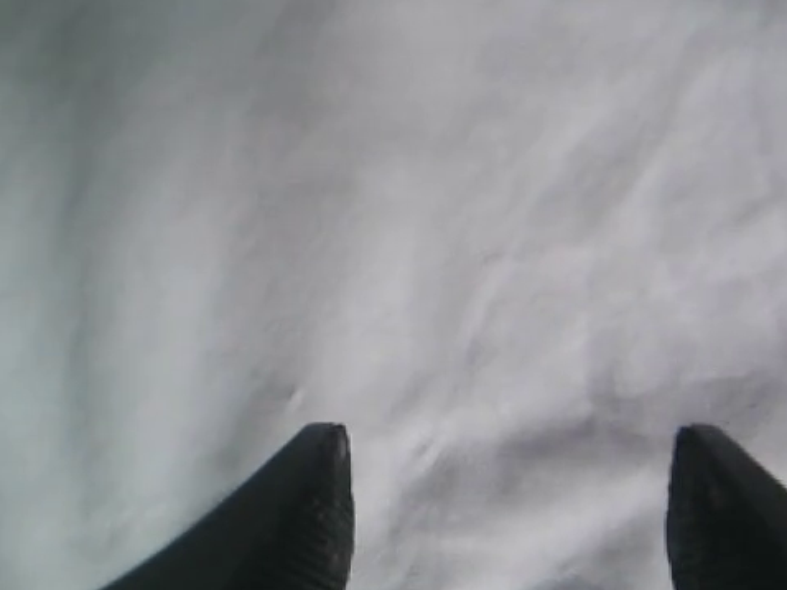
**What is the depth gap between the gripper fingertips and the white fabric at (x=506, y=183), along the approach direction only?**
Looks like 6.9 cm.

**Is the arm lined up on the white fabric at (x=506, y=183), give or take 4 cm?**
Yes.

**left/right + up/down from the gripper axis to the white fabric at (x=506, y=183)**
You'd move 0.1 cm to the right and 2.5 cm up.

